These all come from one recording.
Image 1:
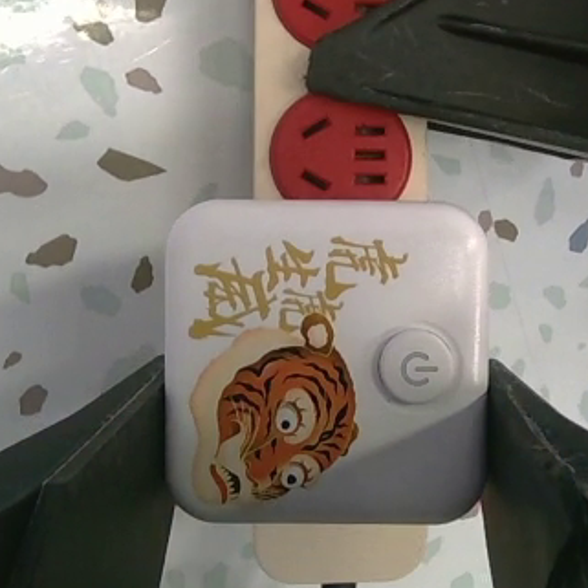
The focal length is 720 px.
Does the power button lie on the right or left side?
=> right
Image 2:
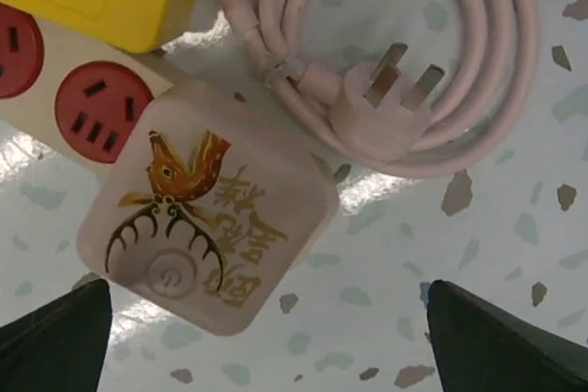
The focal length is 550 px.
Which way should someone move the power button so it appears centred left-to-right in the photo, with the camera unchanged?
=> right
